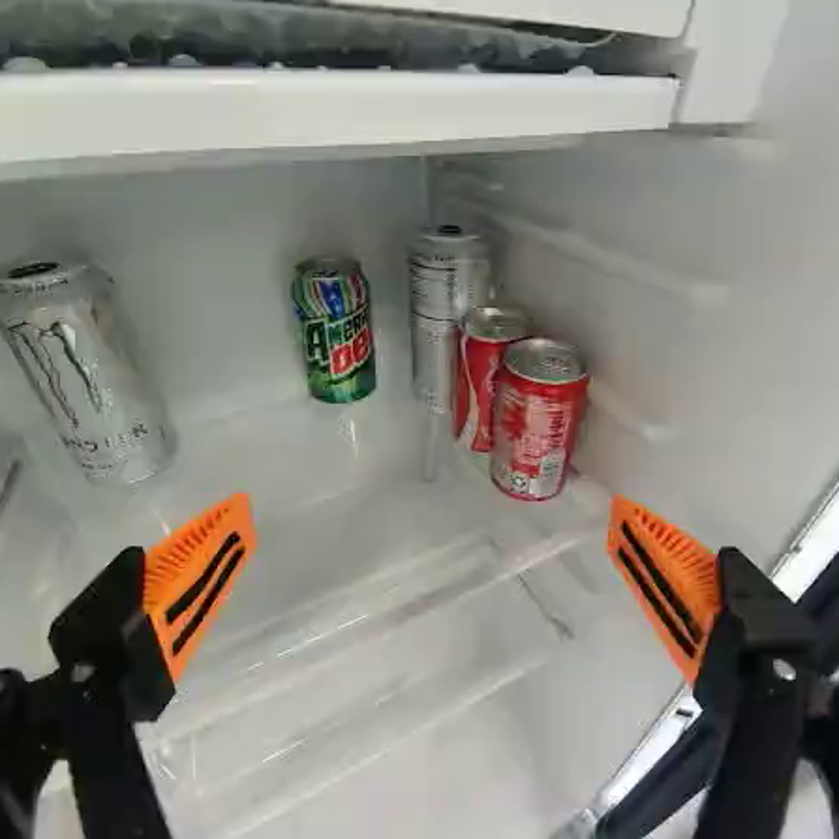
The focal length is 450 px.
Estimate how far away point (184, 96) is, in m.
0.098
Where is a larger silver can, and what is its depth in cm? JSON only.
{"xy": [85, 376], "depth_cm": 27.6}
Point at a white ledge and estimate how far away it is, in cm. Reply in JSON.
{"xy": [246, 111], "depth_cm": 10.6}
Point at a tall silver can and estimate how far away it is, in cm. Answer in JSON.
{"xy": [447, 314], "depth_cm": 34.6}
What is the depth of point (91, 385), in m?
0.280
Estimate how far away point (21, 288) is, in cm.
24.7
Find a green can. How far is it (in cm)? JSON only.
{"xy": [336, 333], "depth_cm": 36.9}
